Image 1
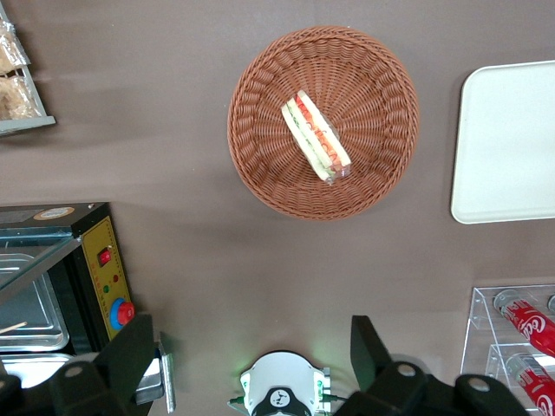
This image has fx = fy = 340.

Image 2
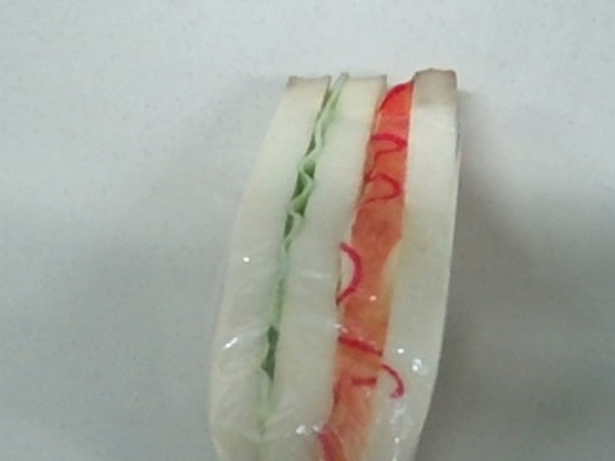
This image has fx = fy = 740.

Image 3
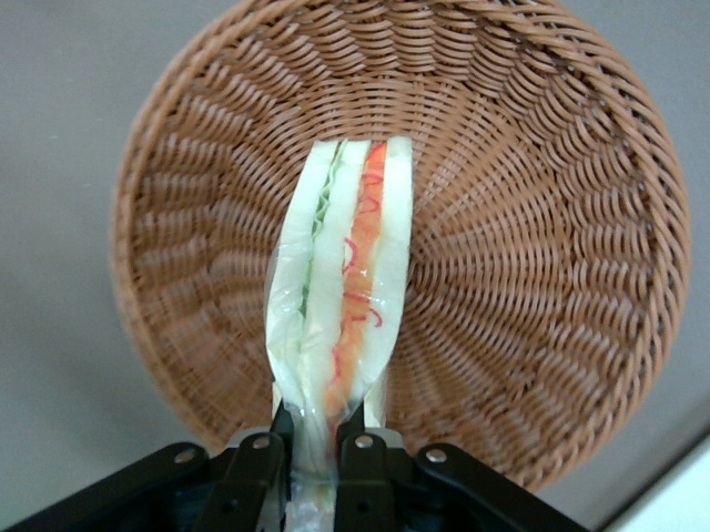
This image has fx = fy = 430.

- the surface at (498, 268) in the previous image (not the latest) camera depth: 22 cm
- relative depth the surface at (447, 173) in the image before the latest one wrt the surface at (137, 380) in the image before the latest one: -6 cm
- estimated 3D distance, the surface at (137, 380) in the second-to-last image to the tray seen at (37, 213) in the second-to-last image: 6 cm
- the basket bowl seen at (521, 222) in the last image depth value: 24 cm
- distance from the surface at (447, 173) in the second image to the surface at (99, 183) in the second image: 11 cm
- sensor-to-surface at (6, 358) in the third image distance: 33 cm
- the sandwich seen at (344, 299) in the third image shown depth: 17 cm
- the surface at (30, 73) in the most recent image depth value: 27 cm
